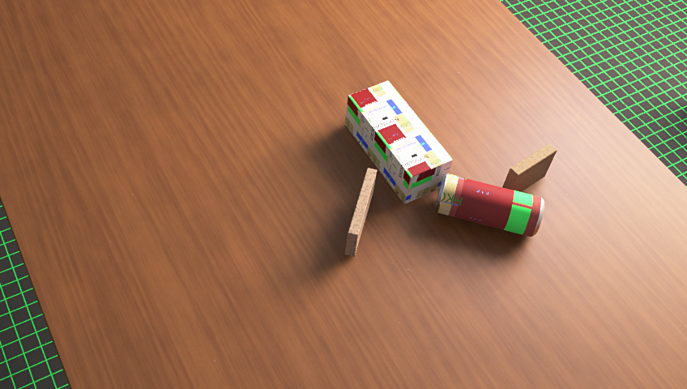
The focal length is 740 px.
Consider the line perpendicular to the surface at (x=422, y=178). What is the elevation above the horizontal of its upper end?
approximately 0°
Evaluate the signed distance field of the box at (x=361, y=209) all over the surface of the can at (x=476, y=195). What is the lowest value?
approximately 9 centimeters
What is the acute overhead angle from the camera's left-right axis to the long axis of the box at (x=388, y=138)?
approximately 60°
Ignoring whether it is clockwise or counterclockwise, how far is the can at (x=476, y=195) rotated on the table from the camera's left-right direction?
approximately 15°
